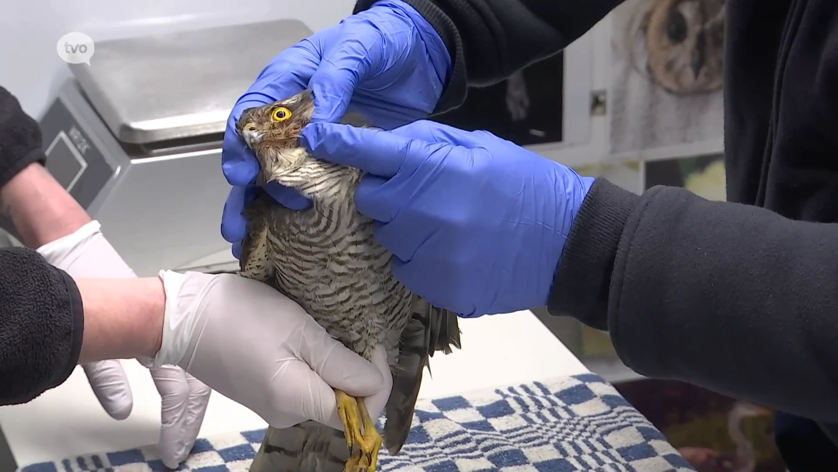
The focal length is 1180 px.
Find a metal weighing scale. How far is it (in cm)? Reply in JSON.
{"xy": [158, 139], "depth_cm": 100.4}
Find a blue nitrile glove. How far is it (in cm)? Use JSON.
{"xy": [461, 211], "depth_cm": 73.0}
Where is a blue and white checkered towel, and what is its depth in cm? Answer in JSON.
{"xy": [468, 439], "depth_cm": 91.8}
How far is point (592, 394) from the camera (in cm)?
96.4
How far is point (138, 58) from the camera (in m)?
1.08
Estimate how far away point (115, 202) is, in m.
1.01
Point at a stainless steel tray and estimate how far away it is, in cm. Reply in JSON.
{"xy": [179, 78], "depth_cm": 105.2}
